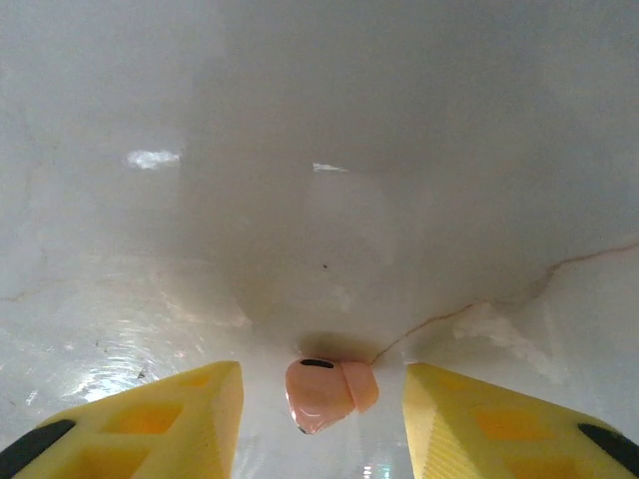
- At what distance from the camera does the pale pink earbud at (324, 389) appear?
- Maybe 0.089 m.
